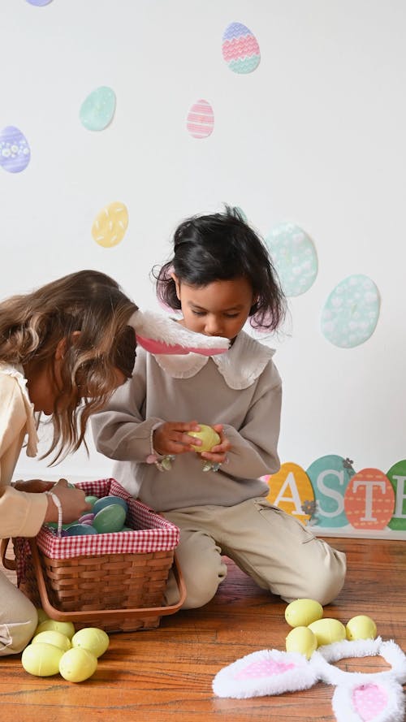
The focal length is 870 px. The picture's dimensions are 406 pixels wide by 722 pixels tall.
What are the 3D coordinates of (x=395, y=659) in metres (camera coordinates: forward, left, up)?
(1.36, -0.30, -0.47)

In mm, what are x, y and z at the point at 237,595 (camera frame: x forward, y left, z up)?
(1713, -68, -464)

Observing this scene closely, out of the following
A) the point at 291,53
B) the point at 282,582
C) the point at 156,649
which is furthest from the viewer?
the point at 291,53

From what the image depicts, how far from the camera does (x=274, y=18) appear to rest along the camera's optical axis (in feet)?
6.93

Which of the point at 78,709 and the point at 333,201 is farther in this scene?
the point at 333,201

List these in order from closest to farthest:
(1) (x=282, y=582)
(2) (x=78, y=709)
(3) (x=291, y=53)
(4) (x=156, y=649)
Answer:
(2) (x=78, y=709) < (4) (x=156, y=649) < (1) (x=282, y=582) < (3) (x=291, y=53)

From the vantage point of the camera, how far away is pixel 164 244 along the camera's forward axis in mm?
2240

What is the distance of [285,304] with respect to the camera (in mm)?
2068

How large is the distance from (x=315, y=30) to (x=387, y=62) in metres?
0.19

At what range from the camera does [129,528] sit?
5.36ft

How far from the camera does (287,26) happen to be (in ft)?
6.93

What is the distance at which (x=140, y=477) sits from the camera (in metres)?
1.77

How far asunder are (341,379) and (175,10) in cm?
101

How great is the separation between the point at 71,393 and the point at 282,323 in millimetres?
808

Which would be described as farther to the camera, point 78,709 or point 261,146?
point 261,146

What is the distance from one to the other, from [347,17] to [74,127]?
74 centimetres

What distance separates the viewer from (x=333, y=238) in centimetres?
214

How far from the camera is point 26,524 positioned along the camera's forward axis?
4.54ft

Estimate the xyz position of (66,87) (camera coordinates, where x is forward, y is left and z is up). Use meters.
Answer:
(2.23, 0.35, 0.71)

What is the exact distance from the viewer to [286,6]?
211 cm

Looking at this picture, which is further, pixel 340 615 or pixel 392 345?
pixel 392 345

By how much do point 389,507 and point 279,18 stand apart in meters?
1.24

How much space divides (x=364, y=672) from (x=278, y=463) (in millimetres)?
578
